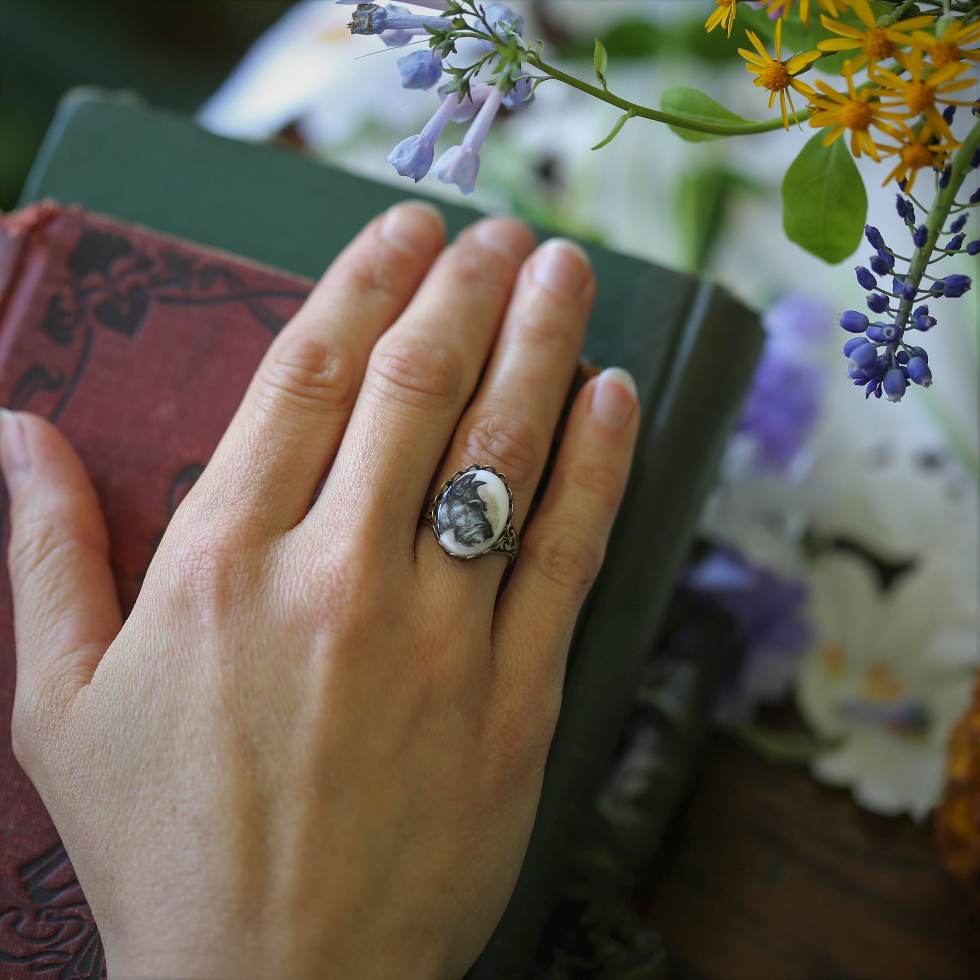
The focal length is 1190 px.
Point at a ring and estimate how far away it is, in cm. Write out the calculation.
Location: (473, 515)
Opposite edges: (457, 473), (489, 553)
Apparent size = √((489 − 457)² + (553 − 473)²) = 86 px
Actual size ≈ 1.7 cm
Distance = focal length × actual size ÷ apparent size = 1190 × 1.7 ÷ 86 = 23.5 cm
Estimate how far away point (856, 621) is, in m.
0.345
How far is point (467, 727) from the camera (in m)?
0.230
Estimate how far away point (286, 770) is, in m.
0.218
